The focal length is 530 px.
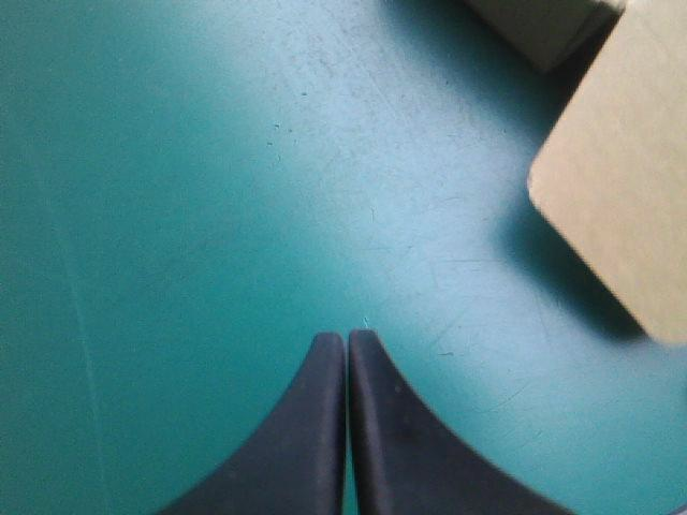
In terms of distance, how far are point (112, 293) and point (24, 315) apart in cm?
6.3

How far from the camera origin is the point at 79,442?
34.0cm

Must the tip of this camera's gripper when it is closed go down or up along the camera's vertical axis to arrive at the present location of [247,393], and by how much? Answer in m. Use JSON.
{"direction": "down", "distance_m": 0.069}

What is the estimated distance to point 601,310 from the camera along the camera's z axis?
31.1 cm

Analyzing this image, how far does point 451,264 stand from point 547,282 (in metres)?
0.057

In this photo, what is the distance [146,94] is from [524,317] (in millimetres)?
299

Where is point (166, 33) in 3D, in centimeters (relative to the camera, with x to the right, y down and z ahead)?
(-12.7, -14.6, 39.6)

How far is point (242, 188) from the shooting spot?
362mm

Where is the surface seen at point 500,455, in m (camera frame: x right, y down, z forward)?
(0.091, 0.127, 0.302)

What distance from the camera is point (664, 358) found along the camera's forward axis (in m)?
0.300

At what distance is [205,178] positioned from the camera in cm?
36.7

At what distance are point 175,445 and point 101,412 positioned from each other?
55 mm

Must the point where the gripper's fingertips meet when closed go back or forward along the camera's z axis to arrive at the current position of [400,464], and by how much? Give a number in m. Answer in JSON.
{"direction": "back", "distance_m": 0.051}

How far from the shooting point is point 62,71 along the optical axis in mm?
401

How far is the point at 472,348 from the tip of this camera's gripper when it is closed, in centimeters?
21.5

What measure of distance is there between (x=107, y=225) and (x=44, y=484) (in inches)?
6.63

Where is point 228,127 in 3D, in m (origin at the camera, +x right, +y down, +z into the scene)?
(-0.078, -0.073, 0.373)

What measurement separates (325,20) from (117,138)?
6.72 inches

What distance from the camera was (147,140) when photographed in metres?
0.379

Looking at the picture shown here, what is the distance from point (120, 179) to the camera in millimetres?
375

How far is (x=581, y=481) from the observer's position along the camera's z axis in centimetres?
29.3

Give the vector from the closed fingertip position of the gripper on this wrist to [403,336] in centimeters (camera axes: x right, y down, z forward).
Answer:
(3.8, 3.3, 20.5)
